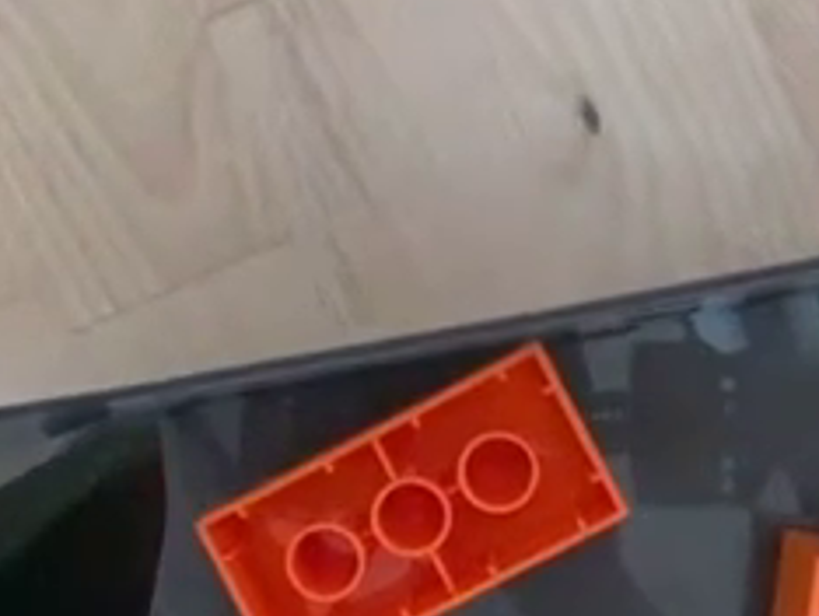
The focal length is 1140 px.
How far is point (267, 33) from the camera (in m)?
0.208
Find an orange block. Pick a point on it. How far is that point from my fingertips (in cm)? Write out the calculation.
Where the fingertips would meet: pixel (531, 467), depth ≈ 10.9 cm
Orange block: pixel (467, 491), depth ≈ 17.5 cm
Forward = object depth − fingertip depth = 17.5 − 10.9 = 6.6 cm
Right of the fingertips ≈ -0.3 cm
Down from the fingertips ≈ 1.5 cm
Total distance = √(forward² + right² + down²) = √(6.6² + (-0.3)² + 1.5²) = 6.8 cm
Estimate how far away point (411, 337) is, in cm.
20.3
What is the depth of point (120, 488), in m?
0.094
